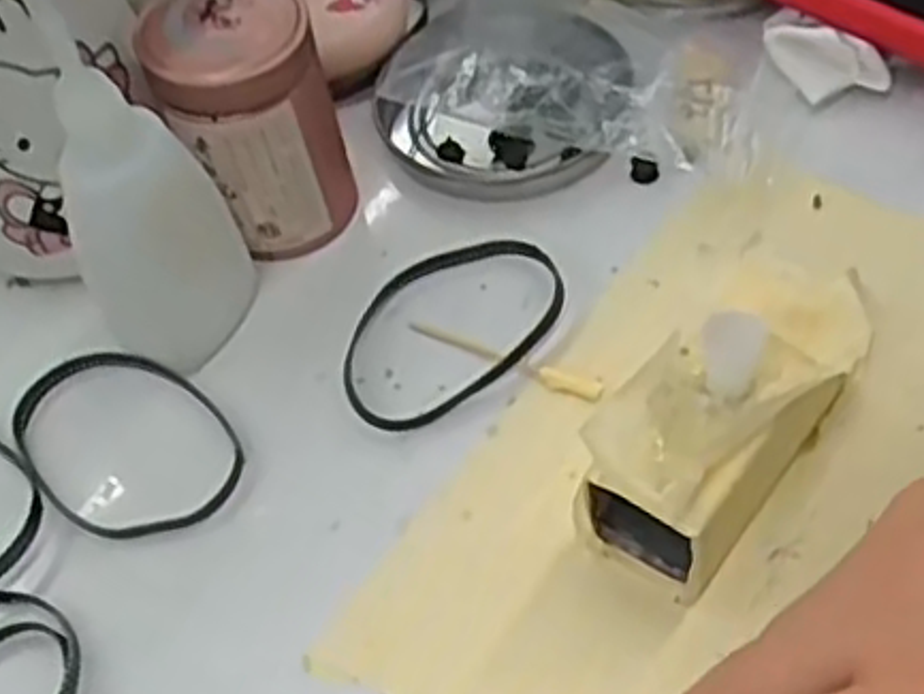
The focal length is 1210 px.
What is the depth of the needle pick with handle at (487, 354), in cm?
32.6
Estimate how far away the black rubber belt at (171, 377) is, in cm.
31.8
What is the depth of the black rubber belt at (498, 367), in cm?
33.3
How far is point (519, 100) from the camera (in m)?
0.360
